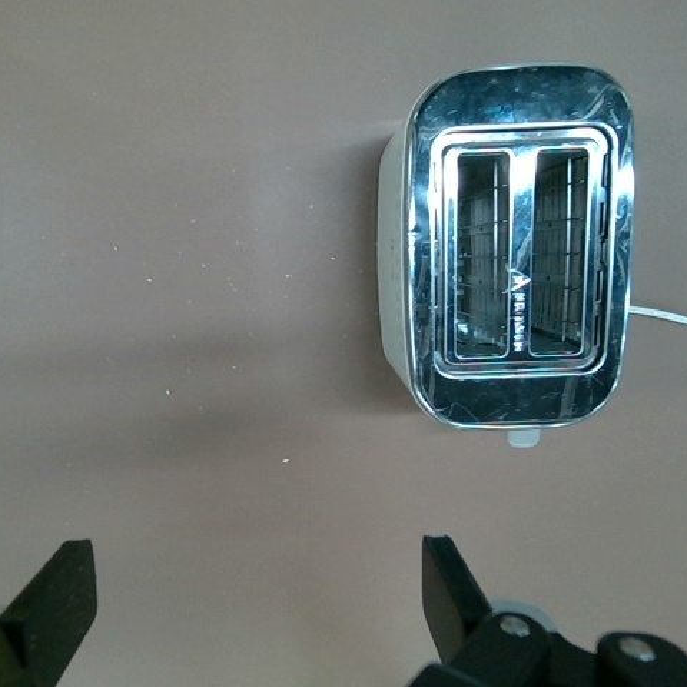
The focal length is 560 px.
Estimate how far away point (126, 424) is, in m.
0.59
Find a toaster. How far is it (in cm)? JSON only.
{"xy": [514, 245], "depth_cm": 37.2}
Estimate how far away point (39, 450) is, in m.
0.59
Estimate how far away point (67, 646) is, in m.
0.13
